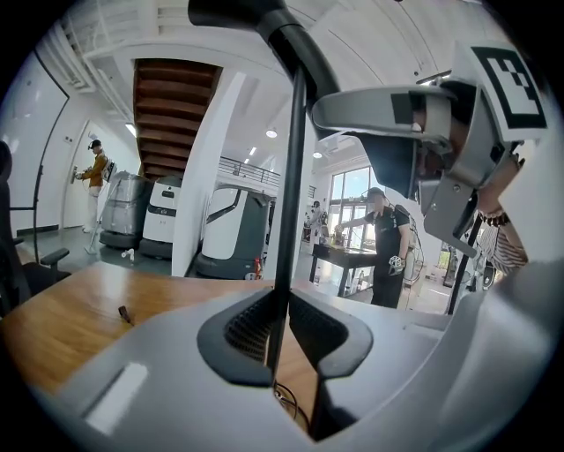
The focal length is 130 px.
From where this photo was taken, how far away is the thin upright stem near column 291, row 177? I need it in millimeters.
About 95 mm.
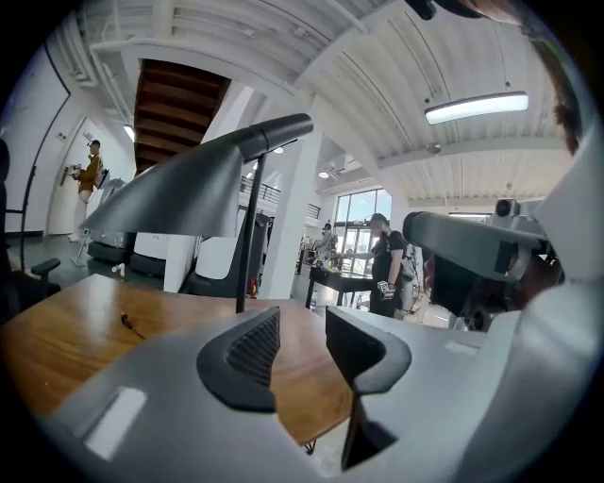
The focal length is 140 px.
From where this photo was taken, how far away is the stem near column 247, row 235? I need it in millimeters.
About 175 mm.
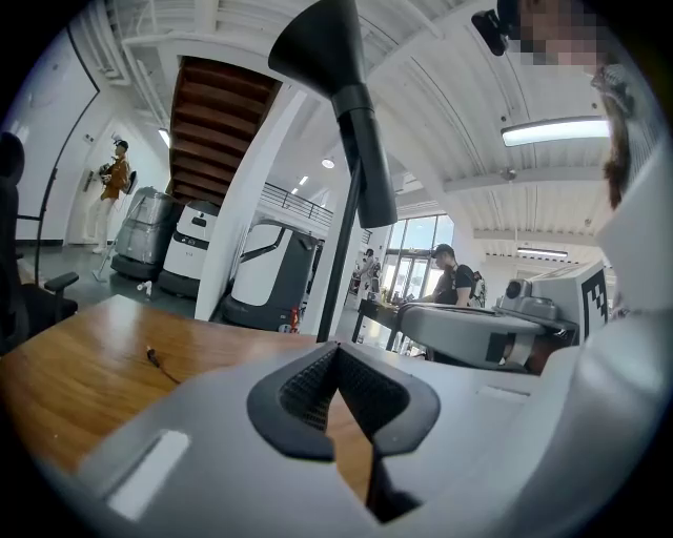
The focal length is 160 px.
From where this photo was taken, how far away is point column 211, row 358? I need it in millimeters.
About 317 mm.
